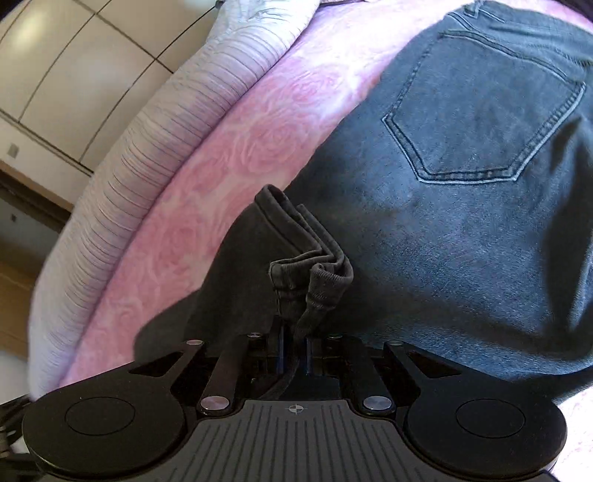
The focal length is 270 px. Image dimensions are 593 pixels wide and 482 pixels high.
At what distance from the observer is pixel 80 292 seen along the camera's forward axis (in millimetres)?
458

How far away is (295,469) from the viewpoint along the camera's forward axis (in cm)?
4.0

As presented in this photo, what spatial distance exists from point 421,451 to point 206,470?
0.041 m

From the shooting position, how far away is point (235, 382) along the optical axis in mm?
67

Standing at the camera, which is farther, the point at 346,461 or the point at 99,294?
the point at 99,294

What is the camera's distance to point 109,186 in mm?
459

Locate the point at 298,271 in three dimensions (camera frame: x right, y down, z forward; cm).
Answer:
(0.4, 0.4, 13.3)

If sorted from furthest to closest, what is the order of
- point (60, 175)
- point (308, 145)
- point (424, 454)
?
point (60, 175), point (308, 145), point (424, 454)

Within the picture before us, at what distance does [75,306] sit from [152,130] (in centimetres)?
40.1

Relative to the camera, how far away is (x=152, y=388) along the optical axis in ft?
0.197

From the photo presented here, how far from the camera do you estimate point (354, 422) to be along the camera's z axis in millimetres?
52

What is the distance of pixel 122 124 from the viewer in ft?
4.606

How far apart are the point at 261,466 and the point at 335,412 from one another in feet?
0.074

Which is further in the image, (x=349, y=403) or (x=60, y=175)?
(x=60, y=175)

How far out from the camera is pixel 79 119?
1212 mm

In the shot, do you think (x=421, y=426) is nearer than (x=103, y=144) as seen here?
Yes

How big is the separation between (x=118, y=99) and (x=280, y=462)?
6.538ft

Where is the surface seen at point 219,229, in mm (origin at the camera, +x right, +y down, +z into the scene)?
(-83, -41, 321)

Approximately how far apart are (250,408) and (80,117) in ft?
6.591

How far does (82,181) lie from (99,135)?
1.107 ft

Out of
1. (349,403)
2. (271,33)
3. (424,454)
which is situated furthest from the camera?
(271,33)

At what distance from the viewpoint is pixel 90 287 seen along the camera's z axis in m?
0.467

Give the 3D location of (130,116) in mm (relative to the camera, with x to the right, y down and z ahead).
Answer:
(-1037, -962, 1405)
